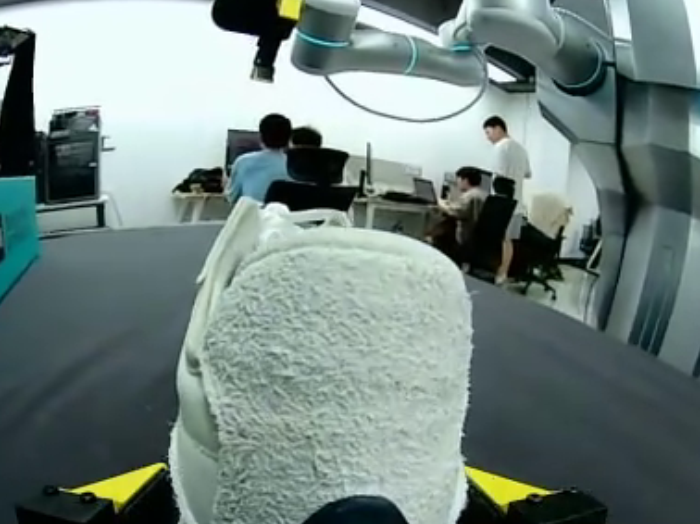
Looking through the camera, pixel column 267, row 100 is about 3.09 meters away.
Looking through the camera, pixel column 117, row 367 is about 0.22 meters away.
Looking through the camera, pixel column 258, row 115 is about 3.07 meters away.
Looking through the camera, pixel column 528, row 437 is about 0.20 meters away.
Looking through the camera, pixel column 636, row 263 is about 0.62 meters away.
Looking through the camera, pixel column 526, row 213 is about 3.96 meters away.
